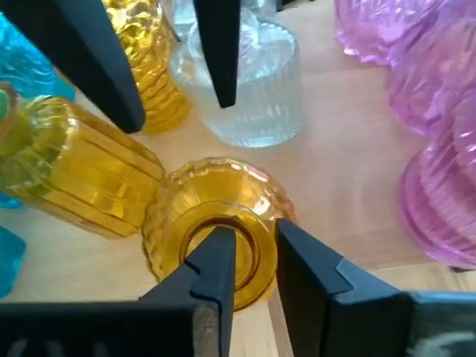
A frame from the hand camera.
Q1. If a hand at the photo's centre retreats from the yellow vase seen at <64, 162>, does it go left or right?
a) right
b) left
A1. a

Q2. Which side of the pink vase seen at <470, 31> would I tap, left or right as seen in the image, to move it closer to the amber vase seen at <144, 30>?
a) left
b) right
A2. b

Q3. In which direction, rightward or leftward from the camera, would a sideways sweep of the amber vase seen at <144, 30> bring it into contact with the yellow vase seen at <64, 162>?
a) leftward
b) rightward
A3. a

Q4. If y coordinates were measured upward from the bottom edge of the photo, which of the yellow vase seen at <64, 162> or the amber vase seen at <144, 30> would have the larger y?
a) the yellow vase
b) the amber vase
A4. b

